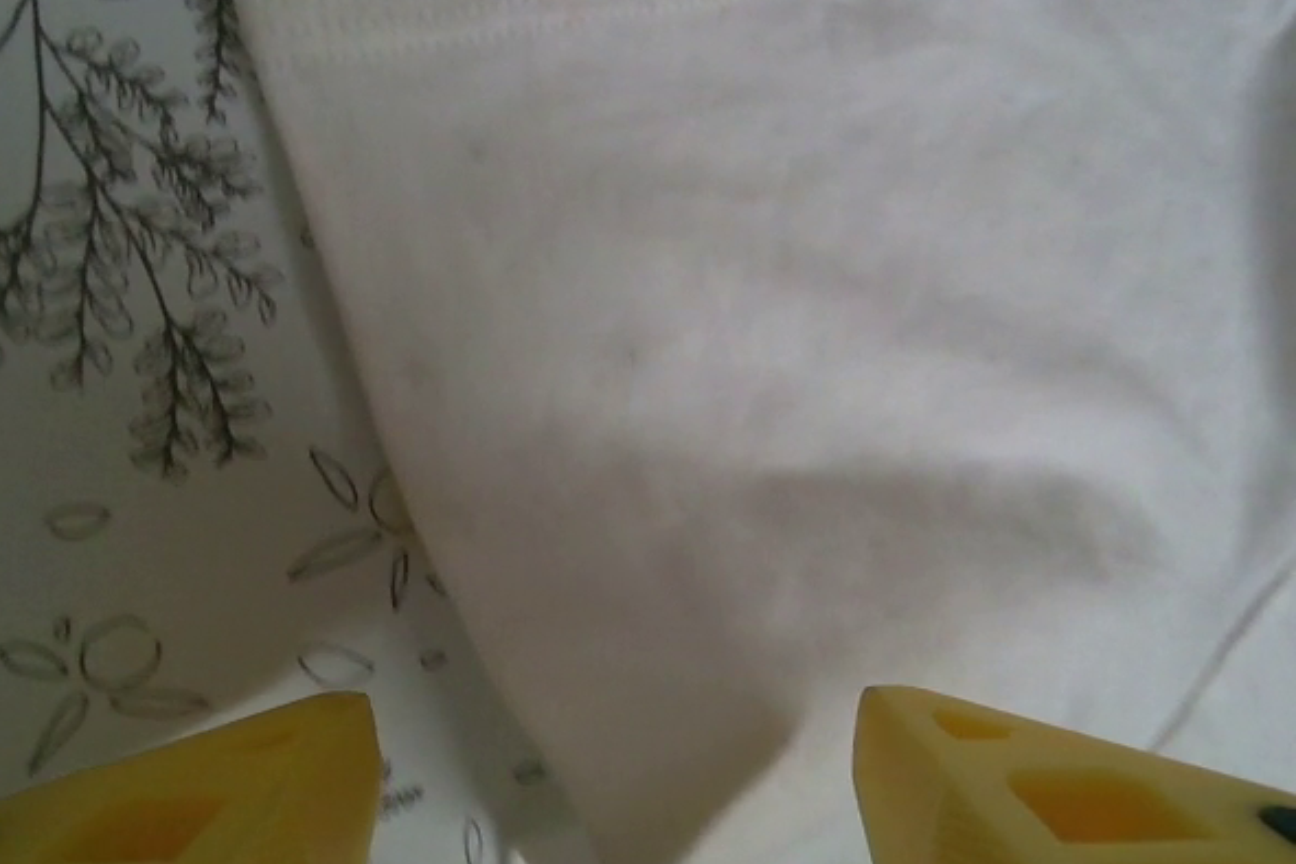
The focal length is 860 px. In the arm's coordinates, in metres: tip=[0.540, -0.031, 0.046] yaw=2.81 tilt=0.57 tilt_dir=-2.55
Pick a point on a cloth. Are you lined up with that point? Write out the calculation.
Cloth: pixel (810, 255)
Spot straight below the gripper: (551, 666)
Gap right in the image ≈ 0.041 m
Gap up in the image ≈ 0.058 m
Image right, in the arm's axes = (cos(yaw), sin(yaw)) = (cos(2.81), sin(2.81)) = (-0.946, 0.326)
Image up, in the arm's axes = (-sin(yaw), cos(yaw)) = (-0.326, -0.946)
Move = gap right × image right + gap up × image up = 0.041 × (-0.946, 0.326) + 0.058 × (-0.326, -0.946) = (-0.058, -0.042) m
New position = tip + move = (0.540, -0.031) + (-0.058, -0.042) = (0.482, -0.073) m
Length of the move = √((-0.058)² + (-0.042)²) = 0.072 m
Lined up (within 0.02 m)? 0.072 ≥ 0.02, so no
